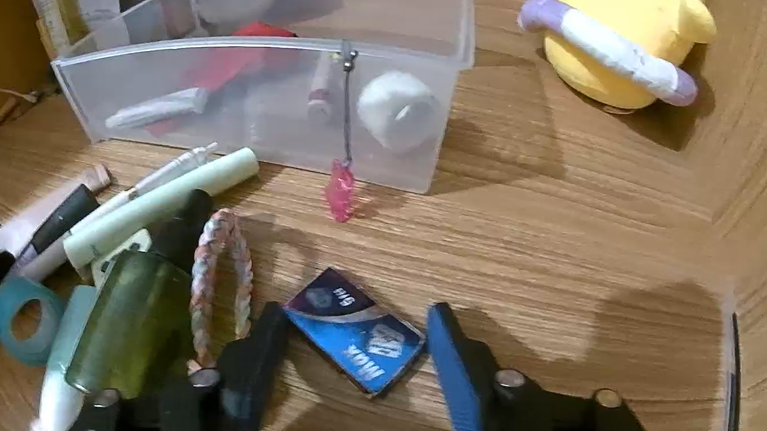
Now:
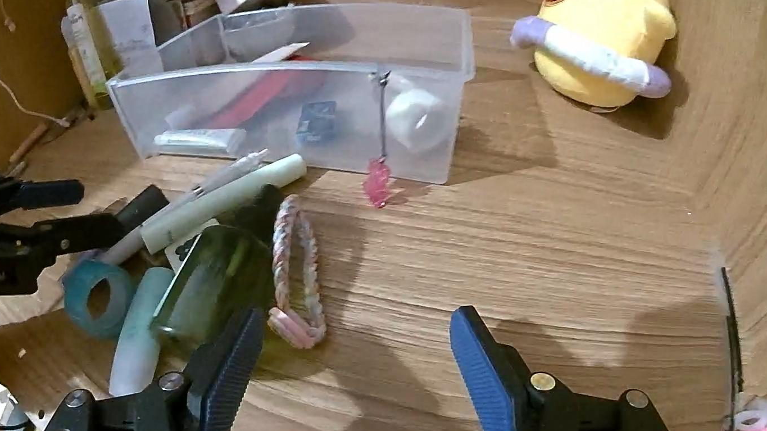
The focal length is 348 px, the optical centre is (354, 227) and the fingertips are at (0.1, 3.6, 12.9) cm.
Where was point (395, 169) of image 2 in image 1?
[366, 172]
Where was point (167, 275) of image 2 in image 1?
[94, 295]
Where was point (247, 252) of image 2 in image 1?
[166, 284]
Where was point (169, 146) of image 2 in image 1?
[120, 130]
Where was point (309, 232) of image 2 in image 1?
[246, 254]
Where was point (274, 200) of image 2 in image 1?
[201, 217]
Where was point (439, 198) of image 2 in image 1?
[417, 213]
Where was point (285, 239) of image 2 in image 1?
[207, 274]
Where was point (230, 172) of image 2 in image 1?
[170, 171]
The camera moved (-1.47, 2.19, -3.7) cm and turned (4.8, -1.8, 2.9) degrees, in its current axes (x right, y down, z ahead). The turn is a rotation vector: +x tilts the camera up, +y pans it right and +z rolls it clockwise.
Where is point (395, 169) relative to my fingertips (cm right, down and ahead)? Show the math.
Match in image 1: (366, 172)
Lens distortion: small
Corrected for the turn = (366, 172) rotated by (-4.8, 1.8, -2.9) degrees = (375, 201)
Shift in y = 201 - 169 = 32 px
Pixels from centre = 201 - 227 = -26 px
Depth = (focal length · move down - pixels from centre · move ahead) / shift = (348 · 2.19 - (-26) · (-3.7)) / 32 = (762.12 - 96.2) / 32 = 665.92 / 32 = 20.8 cm
Right of the camera = (x - centre x) · depth / focal length = (395 - 354) · 20.8 / 348 = 2.5 cm
Down from the camera = (y - centre y) · depth / focal length = (169 - 227) · 20.8 / 348 = -3.5 cm
From the fingertips = (right, down, depth) - fingertips = (2.5, -3.5, 20.8) - (0.1, 3.6, 12.9) = (2.4, -7.1, 7.9) cm
Between the fingers? no
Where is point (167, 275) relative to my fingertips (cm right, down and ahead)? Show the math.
Match in image 1: (94, 295)
Lens distortion: too large to triangulate
Estimated depth ≈ 15.9 cm
Right of the camera ≈ -9.6 cm
Down from the camera ≈ 2.4 cm
From the fingertips = (right, down, depth) - fingertips = (-9.6, 2.4, 15.9) - (0.1, 3.6, 12.9) = (-9.7, -1.2, 3.0) cm
Between the fingers? no
